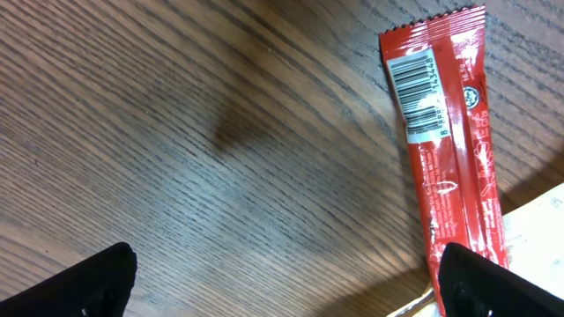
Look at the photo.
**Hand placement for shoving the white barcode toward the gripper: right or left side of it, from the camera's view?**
Right.

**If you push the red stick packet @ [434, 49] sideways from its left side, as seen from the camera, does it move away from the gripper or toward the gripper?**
Away from the gripper.

